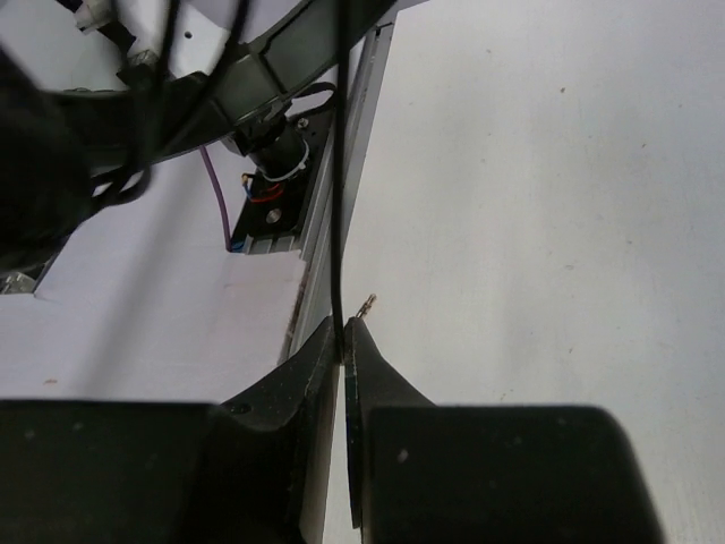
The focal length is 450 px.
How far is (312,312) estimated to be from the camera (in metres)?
0.425

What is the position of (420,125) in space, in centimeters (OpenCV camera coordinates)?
(6.4, -17.0, 48.9)

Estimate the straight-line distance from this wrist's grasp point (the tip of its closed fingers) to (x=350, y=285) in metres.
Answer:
0.269

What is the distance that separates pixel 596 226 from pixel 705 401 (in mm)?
142

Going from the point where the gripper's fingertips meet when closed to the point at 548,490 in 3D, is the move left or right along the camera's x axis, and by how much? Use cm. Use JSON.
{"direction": "right", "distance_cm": 1.9}

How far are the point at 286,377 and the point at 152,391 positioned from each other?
431 mm

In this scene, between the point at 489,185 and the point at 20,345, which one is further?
the point at 20,345

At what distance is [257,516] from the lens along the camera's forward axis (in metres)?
0.047

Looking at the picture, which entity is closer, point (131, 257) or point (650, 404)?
point (650, 404)

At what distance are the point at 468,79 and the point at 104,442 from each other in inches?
21.06

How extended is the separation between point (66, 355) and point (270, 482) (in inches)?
24.98

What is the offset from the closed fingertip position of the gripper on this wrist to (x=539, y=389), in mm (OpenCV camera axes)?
(127, 59, 151)

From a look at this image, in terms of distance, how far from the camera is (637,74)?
0.398m

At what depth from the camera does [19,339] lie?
635 mm

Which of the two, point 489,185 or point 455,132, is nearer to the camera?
point 489,185

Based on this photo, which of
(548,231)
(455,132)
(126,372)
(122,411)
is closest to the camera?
(122,411)

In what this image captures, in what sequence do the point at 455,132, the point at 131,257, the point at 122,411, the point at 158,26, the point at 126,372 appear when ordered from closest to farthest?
the point at 122,411
the point at 158,26
the point at 455,132
the point at 126,372
the point at 131,257

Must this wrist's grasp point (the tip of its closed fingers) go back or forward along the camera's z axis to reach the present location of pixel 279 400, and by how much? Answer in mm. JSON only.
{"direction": "back", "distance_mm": 70}

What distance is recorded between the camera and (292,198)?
1.675ft

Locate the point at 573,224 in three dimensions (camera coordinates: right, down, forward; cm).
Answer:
(16.8, -4.3, 35.1)

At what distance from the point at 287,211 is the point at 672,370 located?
38.6cm

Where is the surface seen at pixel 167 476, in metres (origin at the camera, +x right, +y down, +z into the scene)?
(-0.014, 0.014, 0.031)

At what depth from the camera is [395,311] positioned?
381 millimetres

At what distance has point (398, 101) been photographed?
0.528 meters

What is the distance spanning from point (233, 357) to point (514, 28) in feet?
1.564

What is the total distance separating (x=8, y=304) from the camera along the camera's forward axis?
0.703 meters

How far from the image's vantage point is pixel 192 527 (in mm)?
30
